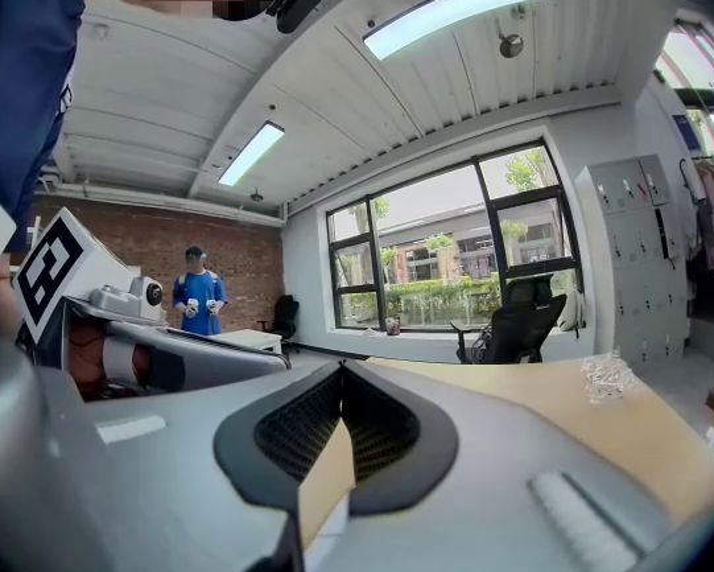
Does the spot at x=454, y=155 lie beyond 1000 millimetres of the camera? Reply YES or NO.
YES

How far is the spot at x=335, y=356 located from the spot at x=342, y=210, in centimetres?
approx. 244.1 centimetres

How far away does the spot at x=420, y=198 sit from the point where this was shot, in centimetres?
approx. 256.0 centimetres

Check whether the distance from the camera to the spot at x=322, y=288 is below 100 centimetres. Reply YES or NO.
NO

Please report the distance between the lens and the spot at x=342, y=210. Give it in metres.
approx. 3.280 metres

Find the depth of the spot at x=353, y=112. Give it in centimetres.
approx. 156.5 centimetres

